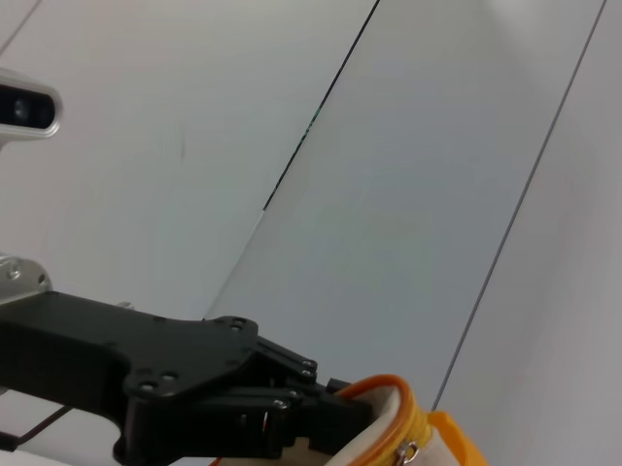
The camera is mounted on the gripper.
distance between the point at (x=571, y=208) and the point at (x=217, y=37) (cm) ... 56.5
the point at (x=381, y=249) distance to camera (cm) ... 85.0
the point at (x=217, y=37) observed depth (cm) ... 85.8
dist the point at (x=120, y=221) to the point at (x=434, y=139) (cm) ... 47.1
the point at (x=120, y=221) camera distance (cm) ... 81.8
